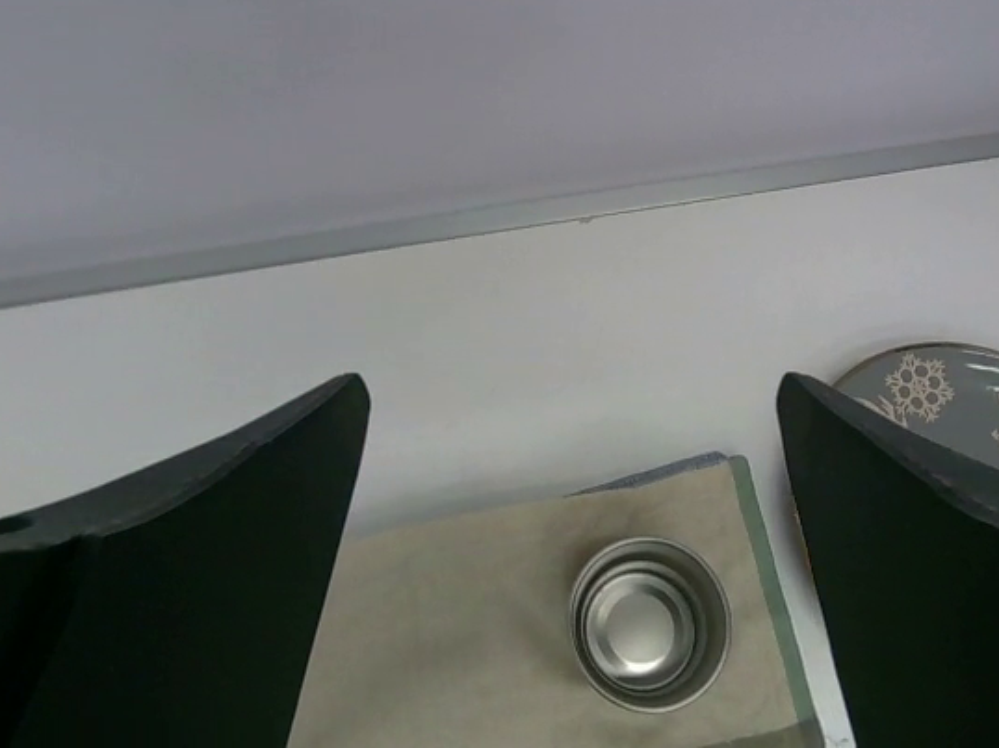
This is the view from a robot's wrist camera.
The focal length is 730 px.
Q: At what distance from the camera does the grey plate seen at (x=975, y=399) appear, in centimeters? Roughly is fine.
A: approx. 46 cm
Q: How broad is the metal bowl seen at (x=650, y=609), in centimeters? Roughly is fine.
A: approx. 9 cm
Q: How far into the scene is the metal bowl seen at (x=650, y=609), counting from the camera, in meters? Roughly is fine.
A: approx. 0.40 m
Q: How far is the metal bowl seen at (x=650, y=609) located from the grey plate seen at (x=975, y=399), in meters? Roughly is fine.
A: approx. 0.25 m
